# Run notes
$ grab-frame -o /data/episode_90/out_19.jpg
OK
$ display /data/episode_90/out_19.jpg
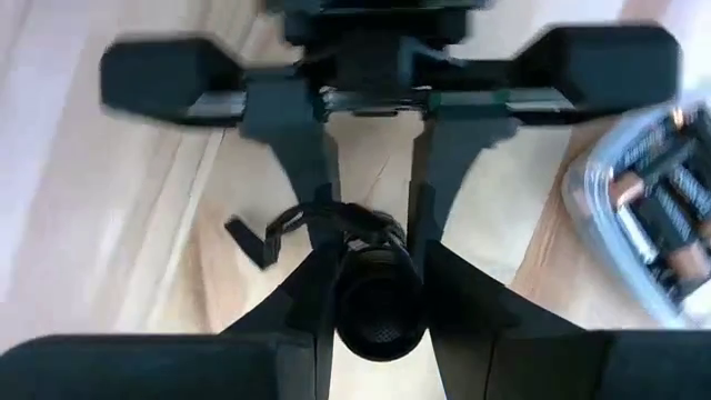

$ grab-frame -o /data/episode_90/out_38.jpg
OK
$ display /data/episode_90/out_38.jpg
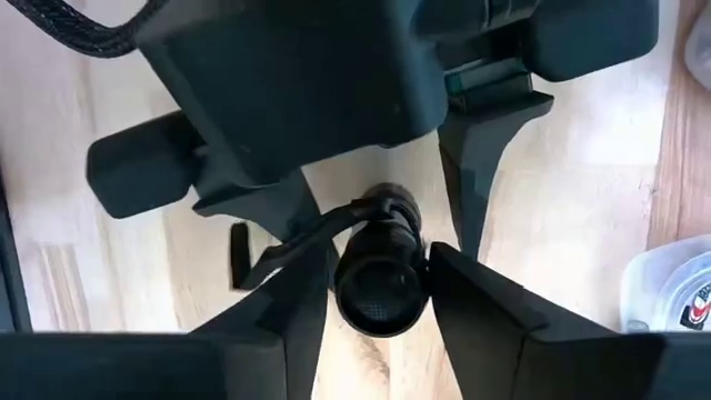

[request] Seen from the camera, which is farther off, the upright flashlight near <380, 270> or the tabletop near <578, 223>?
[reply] tabletop
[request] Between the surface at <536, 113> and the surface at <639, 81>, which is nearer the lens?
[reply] surface at <536, 113>
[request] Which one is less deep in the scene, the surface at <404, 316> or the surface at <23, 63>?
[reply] surface at <404, 316>
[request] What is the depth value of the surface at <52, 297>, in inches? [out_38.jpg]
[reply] 9.6
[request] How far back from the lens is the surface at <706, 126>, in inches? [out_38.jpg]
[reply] 7.9
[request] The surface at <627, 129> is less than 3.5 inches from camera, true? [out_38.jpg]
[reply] no
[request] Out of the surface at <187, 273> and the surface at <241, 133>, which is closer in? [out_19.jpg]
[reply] surface at <241, 133>
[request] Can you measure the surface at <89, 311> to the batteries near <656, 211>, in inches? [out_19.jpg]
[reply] 11.6
